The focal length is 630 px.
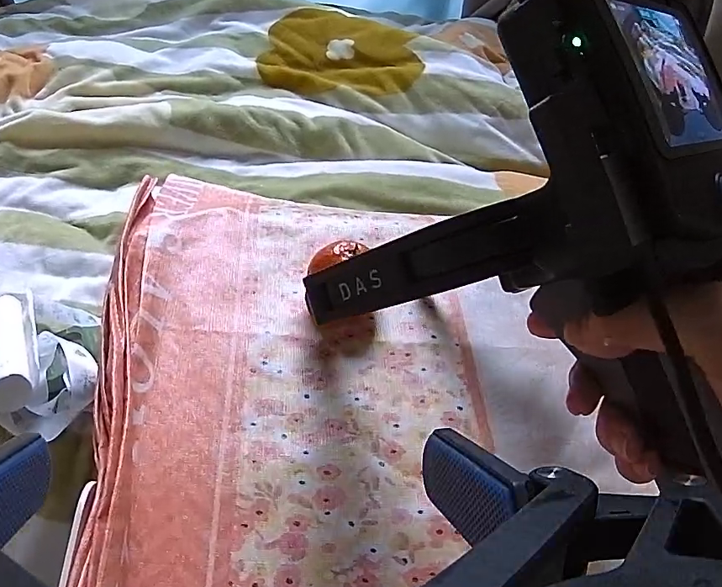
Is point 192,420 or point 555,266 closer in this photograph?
point 555,266

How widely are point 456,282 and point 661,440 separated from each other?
8.7 cm

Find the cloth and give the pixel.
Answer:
[287, 430]

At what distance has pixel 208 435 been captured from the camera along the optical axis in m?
0.250

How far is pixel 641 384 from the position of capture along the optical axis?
185 millimetres

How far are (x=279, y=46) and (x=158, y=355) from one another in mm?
821

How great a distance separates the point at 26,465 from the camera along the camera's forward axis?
0.386ft

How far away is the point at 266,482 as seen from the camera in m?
0.238

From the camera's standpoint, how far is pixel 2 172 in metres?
0.706

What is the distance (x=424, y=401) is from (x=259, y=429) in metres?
0.076

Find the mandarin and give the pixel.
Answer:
[335, 251]

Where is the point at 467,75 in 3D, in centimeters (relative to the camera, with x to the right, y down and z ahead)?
(17.2, -32.7, 90.8)

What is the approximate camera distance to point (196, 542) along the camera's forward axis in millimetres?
213

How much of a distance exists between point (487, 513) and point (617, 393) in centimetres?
10.7

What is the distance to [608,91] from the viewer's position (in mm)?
141

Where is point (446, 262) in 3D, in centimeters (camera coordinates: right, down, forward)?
(2.7, -0.9, 19.2)

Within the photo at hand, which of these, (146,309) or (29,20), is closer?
(146,309)

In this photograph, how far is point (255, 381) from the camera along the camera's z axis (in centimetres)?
27.6

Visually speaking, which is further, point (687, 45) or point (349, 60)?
point (349, 60)
